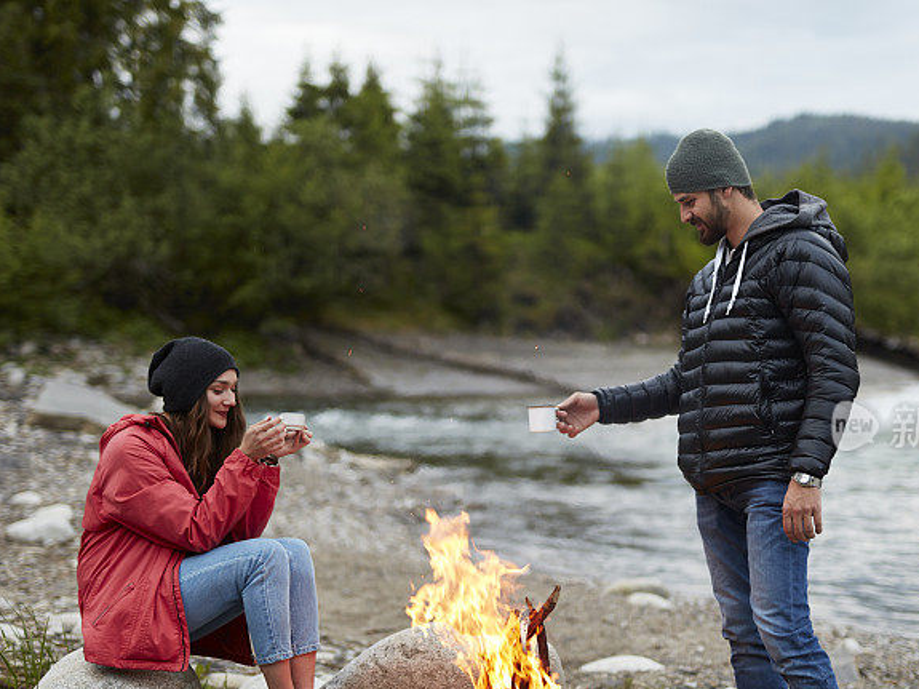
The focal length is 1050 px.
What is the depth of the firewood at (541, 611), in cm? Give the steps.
Edge pixels: (555, 586), (528, 638)
Physical size ≈ 23.3 cm
Apparent size = √((555 − 528)² + (638 − 586)²) = 59 px
Depth = focal length × physical size ÷ apparent size = 1050 × 23.3 ÷ 59 = 414.7 cm
